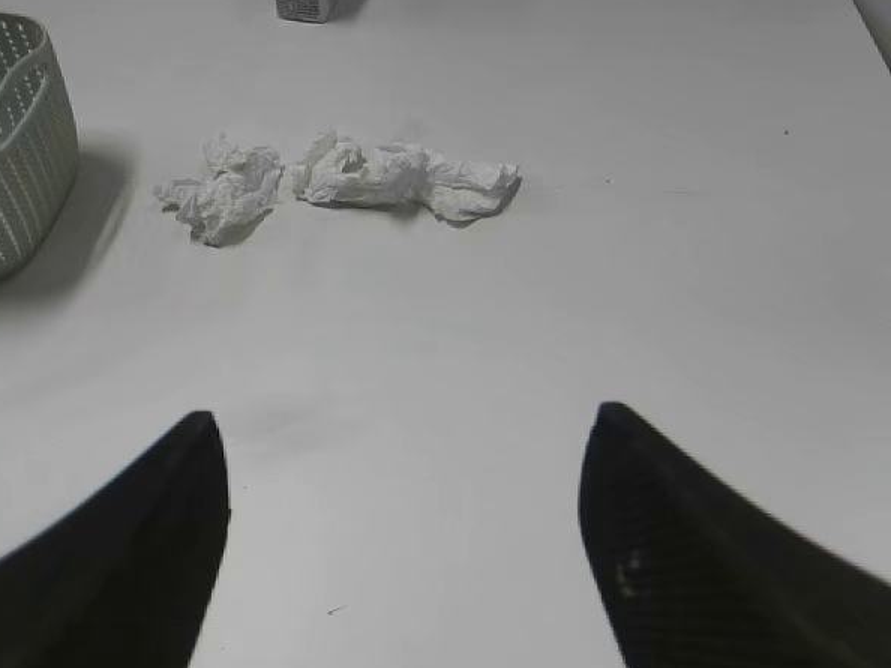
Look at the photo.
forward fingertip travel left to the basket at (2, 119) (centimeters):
31.2
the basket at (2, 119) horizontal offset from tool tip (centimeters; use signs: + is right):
-21.1
